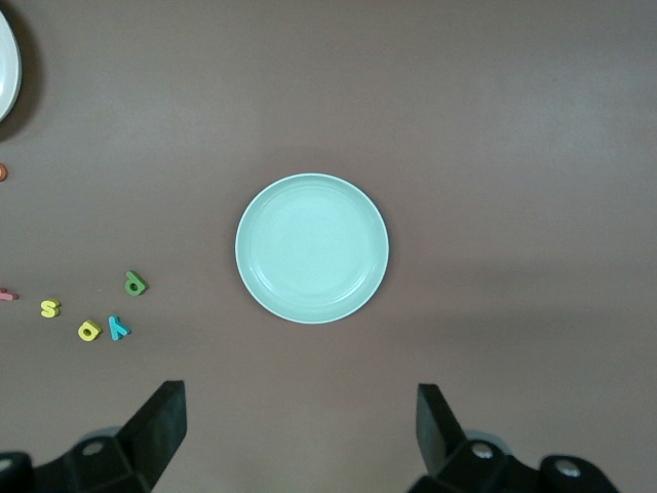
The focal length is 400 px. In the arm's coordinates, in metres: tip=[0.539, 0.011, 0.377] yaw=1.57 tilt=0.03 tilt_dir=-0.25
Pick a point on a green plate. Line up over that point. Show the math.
Green plate: pixel (310, 249)
Spot straight below the gripper: (322, 253)
Gap right in the image: about -0.015 m
Gap up in the image: about 0.005 m
Image right, in the arm's axes = (cos(yaw), sin(yaw)) = (cos(1.57), sin(1.57)) = (0.001, 1.000)
Image up, in the arm's axes = (-sin(yaw), cos(yaw)) = (-1.000, 0.001)
Move = gap right * image right + gap up * image up = -0.015 * (0.001, 1.000) + 0.005 * (-1.000, 0.001) = (-0.005, -0.015) m
New position = tip + move = (0.539, 0.011) + (-0.005, -0.015) = (0.534, -0.004) m
Distance to move = sqrt((-0.005)^2 + (-0.015)^2) = 0.016 m
Lined up before moving (within 0.02 m)? 0.016 < 0.02, so yes
